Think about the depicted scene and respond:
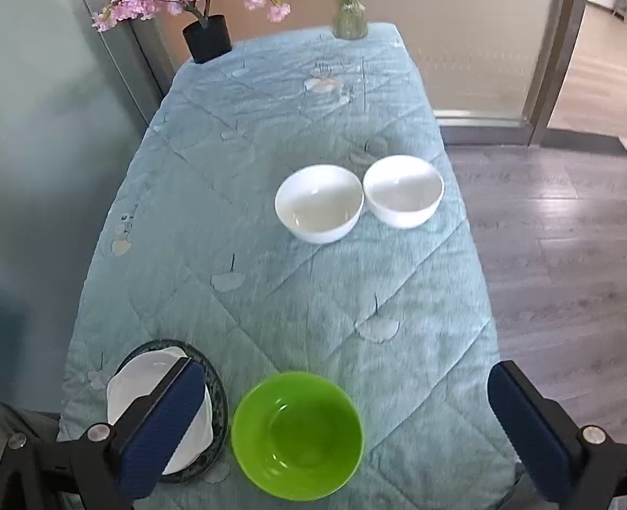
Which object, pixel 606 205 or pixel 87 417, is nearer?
pixel 87 417

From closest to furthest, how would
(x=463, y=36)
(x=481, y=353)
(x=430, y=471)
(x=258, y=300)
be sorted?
(x=430, y=471) → (x=481, y=353) → (x=258, y=300) → (x=463, y=36)

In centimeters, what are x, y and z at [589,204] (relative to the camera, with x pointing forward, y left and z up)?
(95.3, -103.7, 20.1)

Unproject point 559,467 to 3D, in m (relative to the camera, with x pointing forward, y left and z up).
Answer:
(0.050, -0.055, -0.049)

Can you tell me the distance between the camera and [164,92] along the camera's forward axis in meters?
0.981

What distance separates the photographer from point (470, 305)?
361 millimetres

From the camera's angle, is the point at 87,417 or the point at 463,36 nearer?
the point at 87,417

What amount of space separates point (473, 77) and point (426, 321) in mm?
1083

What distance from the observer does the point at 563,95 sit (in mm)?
1286

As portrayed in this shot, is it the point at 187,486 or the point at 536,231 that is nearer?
the point at 187,486

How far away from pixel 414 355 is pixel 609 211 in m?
1.204

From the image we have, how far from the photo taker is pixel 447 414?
30.5 cm

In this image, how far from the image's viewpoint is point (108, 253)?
501mm

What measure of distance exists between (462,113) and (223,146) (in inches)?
39.02

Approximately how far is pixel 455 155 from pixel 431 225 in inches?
34.63

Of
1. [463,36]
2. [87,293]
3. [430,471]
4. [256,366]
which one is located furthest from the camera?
[463,36]

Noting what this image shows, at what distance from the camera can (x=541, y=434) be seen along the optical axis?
61 millimetres

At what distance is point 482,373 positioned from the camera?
1.046ft

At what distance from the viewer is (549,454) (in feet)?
0.183

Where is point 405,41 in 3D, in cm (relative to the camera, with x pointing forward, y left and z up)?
(91.9, -28.7, 70.8)

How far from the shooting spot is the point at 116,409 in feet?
1.107

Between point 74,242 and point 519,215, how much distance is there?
143.7 cm

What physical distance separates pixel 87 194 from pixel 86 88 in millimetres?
337
